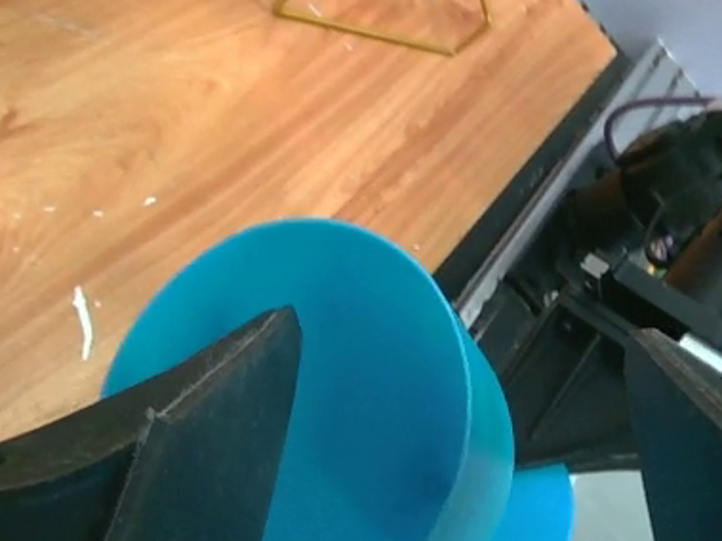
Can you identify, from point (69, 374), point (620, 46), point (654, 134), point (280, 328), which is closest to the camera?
point (280, 328)

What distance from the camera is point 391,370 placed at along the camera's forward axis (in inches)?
5.86

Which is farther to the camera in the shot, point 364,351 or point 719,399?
point 364,351

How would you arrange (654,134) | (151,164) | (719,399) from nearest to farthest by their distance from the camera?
(719,399), (151,164), (654,134)

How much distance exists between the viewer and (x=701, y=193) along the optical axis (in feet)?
1.44

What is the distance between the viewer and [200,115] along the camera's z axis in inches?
16.75

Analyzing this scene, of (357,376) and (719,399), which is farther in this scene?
(357,376)

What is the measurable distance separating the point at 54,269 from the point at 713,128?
14.75 inches

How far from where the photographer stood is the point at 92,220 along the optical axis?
0.37m

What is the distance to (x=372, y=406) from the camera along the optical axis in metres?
0.15

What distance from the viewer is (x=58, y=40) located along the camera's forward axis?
1.304 feet

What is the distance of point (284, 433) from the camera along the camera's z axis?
14.3 cm

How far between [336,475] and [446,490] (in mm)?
22

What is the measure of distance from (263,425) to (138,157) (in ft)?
0.98

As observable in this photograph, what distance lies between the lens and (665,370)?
11.2 cm

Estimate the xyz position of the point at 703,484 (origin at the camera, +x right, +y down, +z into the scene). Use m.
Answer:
(0.045, 0.029, 0.094)

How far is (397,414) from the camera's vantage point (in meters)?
0.15

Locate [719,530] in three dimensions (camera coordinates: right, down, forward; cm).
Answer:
(4.4, 3.3, 8.8)

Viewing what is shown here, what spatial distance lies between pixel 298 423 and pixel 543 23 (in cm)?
58.0

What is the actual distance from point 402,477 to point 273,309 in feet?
0.13

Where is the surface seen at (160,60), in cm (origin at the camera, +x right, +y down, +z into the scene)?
(-11.0, -11.7, 42.5)

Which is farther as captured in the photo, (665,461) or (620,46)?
(620,46)

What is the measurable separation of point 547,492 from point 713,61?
0.63 metres
